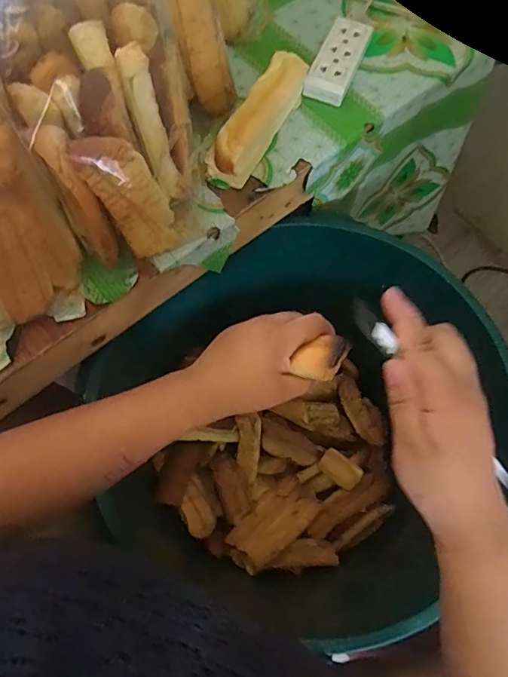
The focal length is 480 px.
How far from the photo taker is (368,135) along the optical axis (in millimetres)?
513

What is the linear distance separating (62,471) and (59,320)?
0.149 m

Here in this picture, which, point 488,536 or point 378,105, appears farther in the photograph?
point 378,105

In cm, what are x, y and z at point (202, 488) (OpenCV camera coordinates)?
(-7.5, 21.8, 69.3)

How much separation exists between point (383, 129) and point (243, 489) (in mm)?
506

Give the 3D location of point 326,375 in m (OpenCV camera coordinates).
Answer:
(0.055, 0.028, 0.359)

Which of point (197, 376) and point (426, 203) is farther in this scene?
point (426, 203)

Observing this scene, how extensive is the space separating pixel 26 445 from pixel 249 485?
1.416 ft

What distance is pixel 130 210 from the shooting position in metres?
0.382

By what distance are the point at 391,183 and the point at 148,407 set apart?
0.516 meters

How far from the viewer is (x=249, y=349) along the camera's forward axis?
0.356 metres

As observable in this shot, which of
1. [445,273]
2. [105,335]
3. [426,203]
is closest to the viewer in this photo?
[105,335]

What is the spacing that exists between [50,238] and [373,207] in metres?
0.508

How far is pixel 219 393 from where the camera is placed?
0.346 meters

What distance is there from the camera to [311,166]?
18.96 inches

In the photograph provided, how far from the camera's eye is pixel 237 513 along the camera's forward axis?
2.256ft

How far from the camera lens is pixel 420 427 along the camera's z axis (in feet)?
0.842

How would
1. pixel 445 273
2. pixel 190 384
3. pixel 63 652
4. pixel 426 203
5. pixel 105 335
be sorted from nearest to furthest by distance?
1. pixel 63 652
2. pixel 190 384
3. pixel 105 335
4. pixel 445 273
5. pixel 426 203

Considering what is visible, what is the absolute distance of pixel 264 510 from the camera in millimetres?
687

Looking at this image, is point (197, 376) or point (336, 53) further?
point (336, 53)

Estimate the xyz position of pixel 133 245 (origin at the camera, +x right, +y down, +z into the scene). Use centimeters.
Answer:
(-10.6, -8.2, 41.7)

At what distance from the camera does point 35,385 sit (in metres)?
0.450

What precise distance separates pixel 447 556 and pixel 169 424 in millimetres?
193
